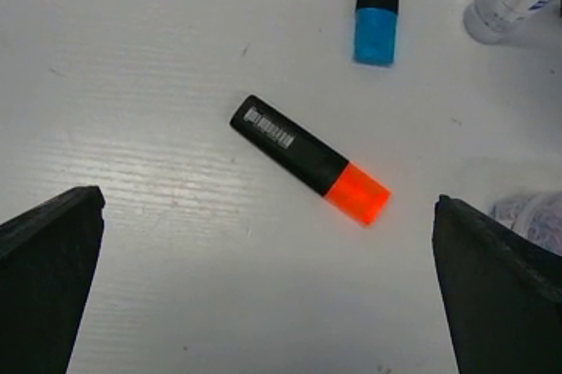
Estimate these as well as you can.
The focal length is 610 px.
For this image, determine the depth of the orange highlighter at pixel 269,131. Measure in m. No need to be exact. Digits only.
0.36
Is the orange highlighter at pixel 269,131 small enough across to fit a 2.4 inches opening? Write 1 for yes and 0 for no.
1
